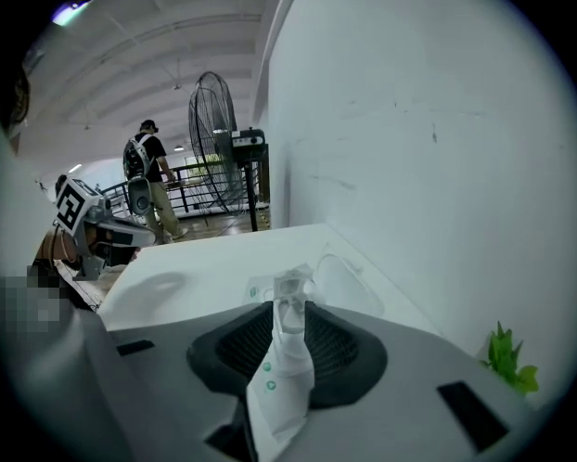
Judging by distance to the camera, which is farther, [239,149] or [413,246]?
[239,149]

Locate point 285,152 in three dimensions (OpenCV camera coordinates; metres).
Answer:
(-0.021, -0.486, 0.806)

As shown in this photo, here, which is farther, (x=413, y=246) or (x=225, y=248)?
(x=225, y=248)

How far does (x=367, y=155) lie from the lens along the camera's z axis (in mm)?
246

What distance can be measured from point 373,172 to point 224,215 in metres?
2.760

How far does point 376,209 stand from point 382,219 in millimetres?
25

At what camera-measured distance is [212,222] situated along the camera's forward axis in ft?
7.756

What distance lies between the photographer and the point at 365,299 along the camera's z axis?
0.647 ft

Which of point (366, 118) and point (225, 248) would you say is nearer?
point (366, 118)

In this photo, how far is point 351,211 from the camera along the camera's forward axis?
0.328 meters

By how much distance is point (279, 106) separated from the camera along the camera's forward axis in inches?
31.40

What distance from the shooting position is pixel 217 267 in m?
0.266

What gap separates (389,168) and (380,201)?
0.064m

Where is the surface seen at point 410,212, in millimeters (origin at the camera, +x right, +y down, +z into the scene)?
(194, -30, 180)

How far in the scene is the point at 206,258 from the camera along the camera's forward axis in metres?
0.291

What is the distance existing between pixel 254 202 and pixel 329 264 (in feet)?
2.121

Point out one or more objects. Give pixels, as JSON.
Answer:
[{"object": "person", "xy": [153, 189]}]

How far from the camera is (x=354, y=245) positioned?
1.065 feet
